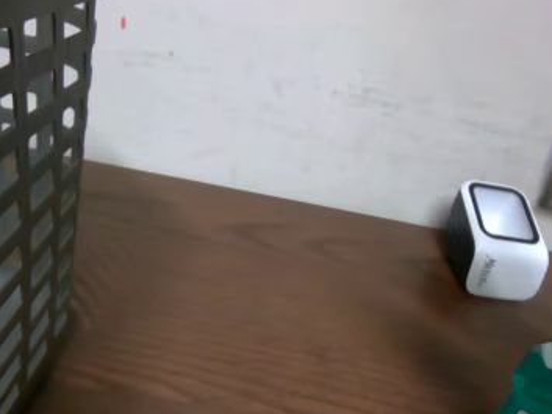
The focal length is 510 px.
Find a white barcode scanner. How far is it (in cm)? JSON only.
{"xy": [498, 253], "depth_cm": 52.9}
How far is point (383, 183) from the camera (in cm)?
64.5
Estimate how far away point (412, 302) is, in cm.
52.0
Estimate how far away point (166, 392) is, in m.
0.362
